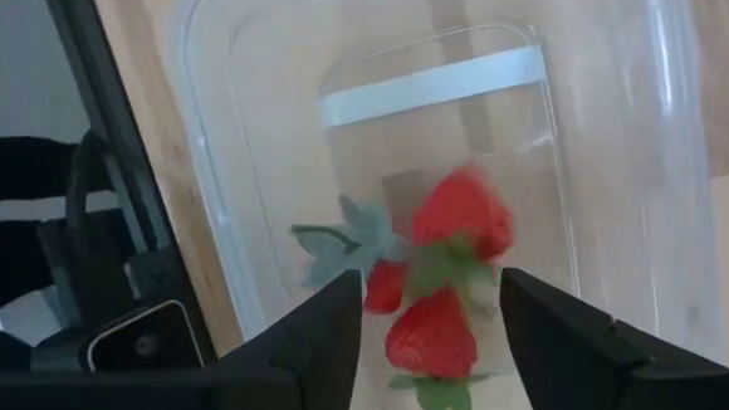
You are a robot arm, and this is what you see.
Q: Which side edge, left or right, could the tupperware reach with the shorter sideways trip?
A: right
Q: Taking the top-left corner as the origin, which would have the maximum y pixel coordinate, the tupperware or the strawberry located at (433, 335)?
A: the strawberry
Q: Suppose a toy car drives from the tupperware straight to the photo's right side. Does it have to cross the middle of the photo?
A: no
